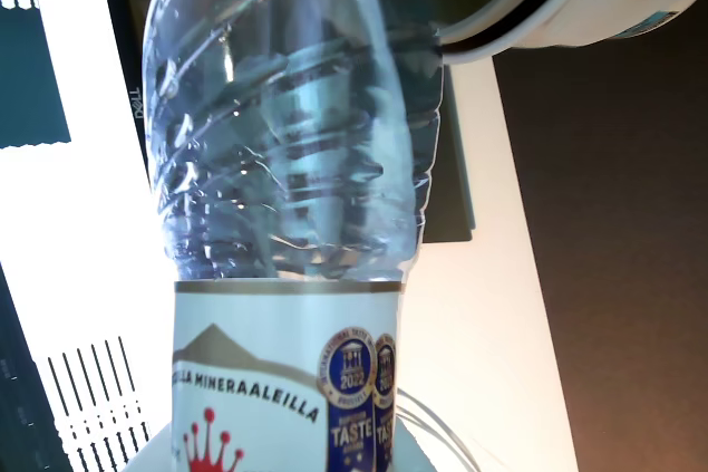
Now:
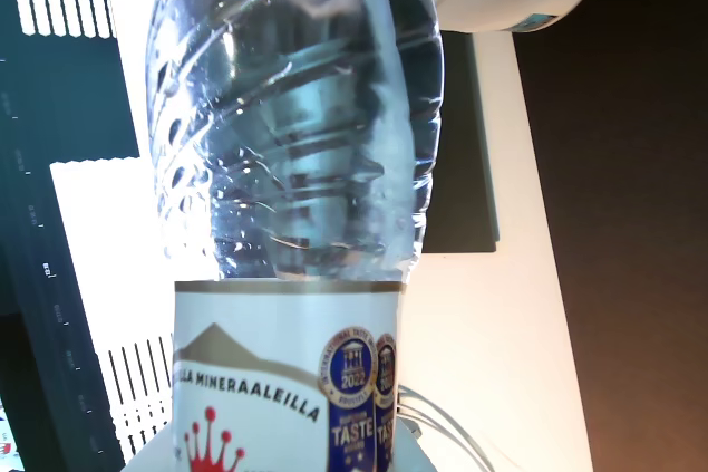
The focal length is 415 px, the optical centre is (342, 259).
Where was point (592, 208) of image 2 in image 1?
[569, 190]
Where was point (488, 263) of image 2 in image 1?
[465, 253]
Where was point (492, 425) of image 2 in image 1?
[474, 421]
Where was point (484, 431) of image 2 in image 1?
[466, 427]
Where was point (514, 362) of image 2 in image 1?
[494, 355]
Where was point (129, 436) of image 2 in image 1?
[79, 450]
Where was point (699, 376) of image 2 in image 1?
[685, 367]
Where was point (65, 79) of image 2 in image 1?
out of view
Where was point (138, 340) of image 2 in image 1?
[81, 345]
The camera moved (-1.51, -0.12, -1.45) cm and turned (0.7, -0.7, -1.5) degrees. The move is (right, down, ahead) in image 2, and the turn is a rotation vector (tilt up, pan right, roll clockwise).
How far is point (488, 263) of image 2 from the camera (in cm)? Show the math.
Same point in image 1: (465, 253)
Lens distortion: small
Without the rotation = (465, 253) rotated by (-0.7, 0.7, 1.5) degrees = (471, 261)
Parallax in x = 471 - 488 = -17 px
Pixels from centre = 471 - 342 = 129 px
Depth = (focal length × move right - pixels from centre × move ahead) / parallax = (415 × (-1.51) - 129 × (-1.45)) / (-17) = (-626.65 - (-187.05)) / (-17) = -439.6 / (-17) = 25.9 cm
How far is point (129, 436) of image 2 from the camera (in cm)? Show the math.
Same point in image 1: (79, 450)
Lens distortion: small
Without the rotation = (79, 450) rotated by (-0.7, 0.7, 1.5) degrees = (80, 448)
Parallax in x = 80 - 129 = -49 px
Pixels from centre = 80 - 342 = -262 px
Depth = (focal length × move right - pixels from centre × move ahead) / parallax = (415 × (-1.51) - (-262) × (-1.45)) / (-49) = (-626.65 - 379.9) / (-49) = -1006.55 / (-49) = 20.5 cm
